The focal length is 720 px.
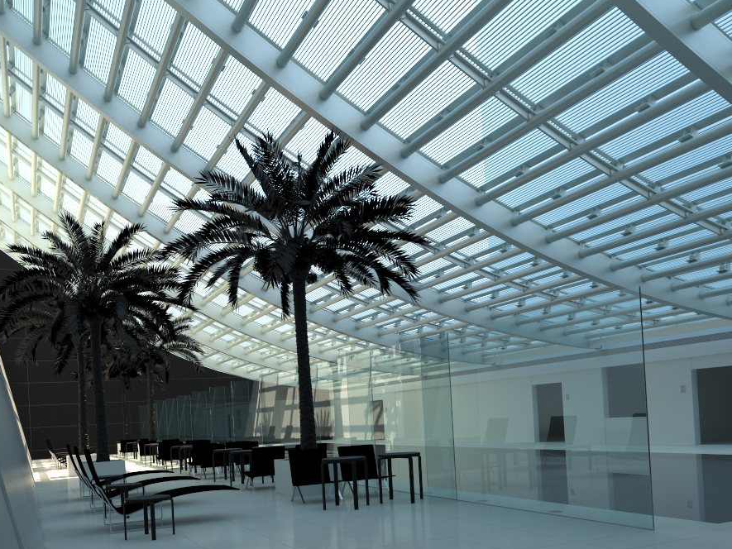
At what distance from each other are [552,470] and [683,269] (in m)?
9.01

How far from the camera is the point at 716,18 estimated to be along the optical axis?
31.8ft

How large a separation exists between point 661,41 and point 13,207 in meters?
29.4

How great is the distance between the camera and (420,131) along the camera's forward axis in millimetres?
14818

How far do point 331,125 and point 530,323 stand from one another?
6723mm

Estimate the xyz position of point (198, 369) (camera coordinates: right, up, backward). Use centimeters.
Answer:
(-750, -422, -3192)

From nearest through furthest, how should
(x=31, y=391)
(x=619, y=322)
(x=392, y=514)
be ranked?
(x=619, y=322) < (x=392, y=514) < (x=31, y=391)

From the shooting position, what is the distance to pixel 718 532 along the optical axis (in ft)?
23.2

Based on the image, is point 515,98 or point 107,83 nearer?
point 515,98

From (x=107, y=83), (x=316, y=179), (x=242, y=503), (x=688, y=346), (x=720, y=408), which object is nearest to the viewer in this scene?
(x=242, y=503)

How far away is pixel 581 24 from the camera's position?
10.5 meters

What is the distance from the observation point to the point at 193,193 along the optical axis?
2112cm

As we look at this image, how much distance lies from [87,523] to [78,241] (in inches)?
366

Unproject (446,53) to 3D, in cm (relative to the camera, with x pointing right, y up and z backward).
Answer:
(125, 337, -1208)

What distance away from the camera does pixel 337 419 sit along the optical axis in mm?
15209

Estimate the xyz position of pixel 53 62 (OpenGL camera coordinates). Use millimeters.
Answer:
(-7535, 5007, -18570)

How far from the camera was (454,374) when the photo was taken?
438 inches

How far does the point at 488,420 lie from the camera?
33.6 feet

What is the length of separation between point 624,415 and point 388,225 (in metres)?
11.0

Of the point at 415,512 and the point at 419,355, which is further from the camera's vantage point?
the point at 419,355

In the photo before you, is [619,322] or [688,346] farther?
[688,346]

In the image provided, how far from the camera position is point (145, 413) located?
38.8 m

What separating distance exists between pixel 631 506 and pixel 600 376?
1518mm
